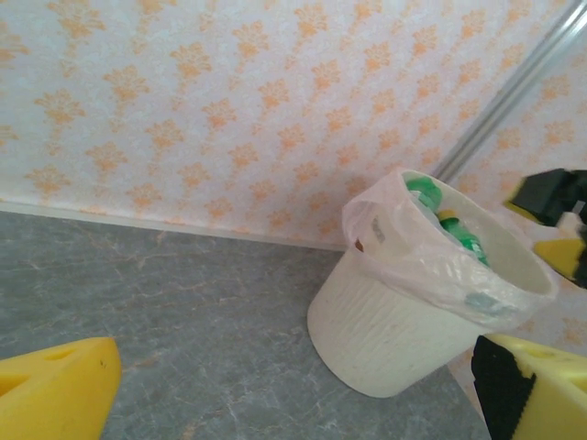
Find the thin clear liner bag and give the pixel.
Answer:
[404,247]

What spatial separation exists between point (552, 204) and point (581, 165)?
1.342ft

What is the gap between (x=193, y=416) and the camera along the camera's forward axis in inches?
16.89

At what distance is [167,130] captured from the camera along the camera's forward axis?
0.570 metres

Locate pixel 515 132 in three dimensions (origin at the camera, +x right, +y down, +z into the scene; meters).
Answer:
(0.480, -0.188, 0.760)

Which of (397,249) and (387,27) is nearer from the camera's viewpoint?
(397,249)

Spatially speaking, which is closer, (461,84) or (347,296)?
(347,296)

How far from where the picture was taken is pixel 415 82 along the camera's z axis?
0.679 metres

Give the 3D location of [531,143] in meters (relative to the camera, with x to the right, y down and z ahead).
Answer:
(0.495, -0.158, 0.730)

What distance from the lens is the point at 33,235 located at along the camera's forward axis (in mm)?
508

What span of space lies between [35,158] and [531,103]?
2.996 feet

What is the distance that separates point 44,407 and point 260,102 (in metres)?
0.574

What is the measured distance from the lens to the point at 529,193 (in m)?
0.383

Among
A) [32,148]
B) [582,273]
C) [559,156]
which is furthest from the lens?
[559,156]

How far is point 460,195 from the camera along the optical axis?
63.5 cm

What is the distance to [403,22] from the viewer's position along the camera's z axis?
0.588 metres

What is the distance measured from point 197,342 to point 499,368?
48.1 centimetres

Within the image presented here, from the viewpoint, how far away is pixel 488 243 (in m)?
0.624
